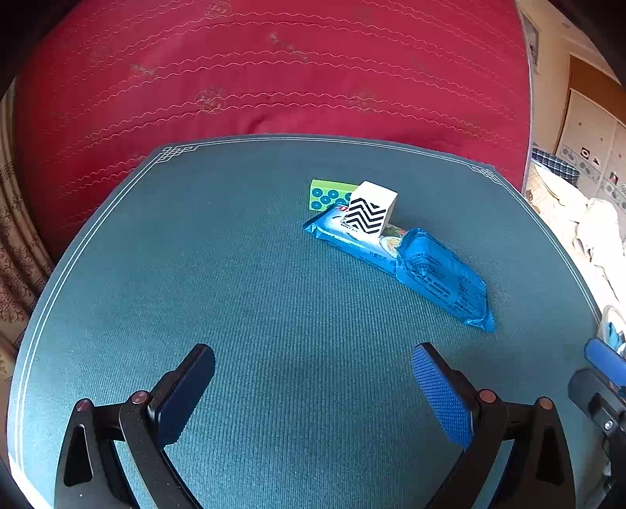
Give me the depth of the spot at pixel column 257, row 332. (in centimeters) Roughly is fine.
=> approximately 15 centimeters
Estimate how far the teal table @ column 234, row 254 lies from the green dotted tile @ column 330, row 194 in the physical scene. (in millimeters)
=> approximately 105 millimeters
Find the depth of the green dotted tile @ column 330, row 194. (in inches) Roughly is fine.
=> approximately 9 inches
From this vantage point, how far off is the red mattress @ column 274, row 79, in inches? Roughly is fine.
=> approximately 14 inches
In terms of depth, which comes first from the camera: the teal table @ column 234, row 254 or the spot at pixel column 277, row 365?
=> the spot at pixel column 277, row 365
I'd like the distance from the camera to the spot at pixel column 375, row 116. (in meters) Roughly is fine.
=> approximately 0.43 meters
